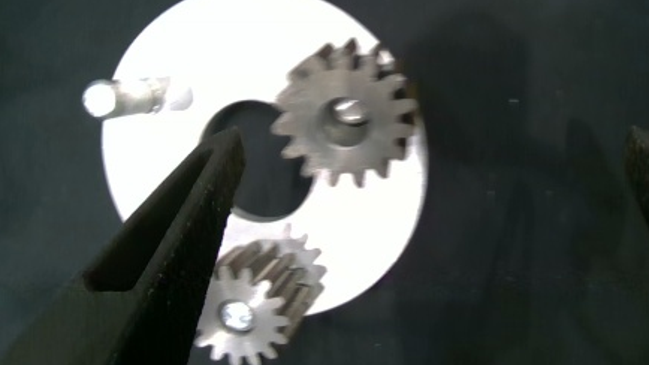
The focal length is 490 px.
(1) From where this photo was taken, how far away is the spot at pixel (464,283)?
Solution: The camera is 197 millimetres from the spot at pixel (464,283).
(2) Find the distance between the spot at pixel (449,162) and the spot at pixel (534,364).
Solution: ~94 millimetres
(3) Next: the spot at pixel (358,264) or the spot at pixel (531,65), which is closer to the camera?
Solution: The spot at pixel (531,65) is the nearer one.
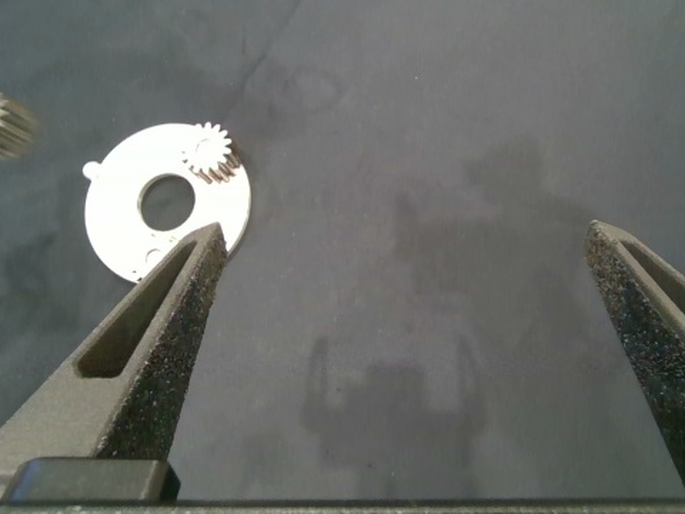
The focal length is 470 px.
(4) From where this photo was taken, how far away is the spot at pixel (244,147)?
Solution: The camera is 396 millimetres from the spot at pixel (244,147).
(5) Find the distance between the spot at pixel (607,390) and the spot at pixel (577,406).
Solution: ~25 millimetres
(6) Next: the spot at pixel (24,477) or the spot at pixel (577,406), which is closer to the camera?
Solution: The spot at pixel (24,477) is the nearer one.
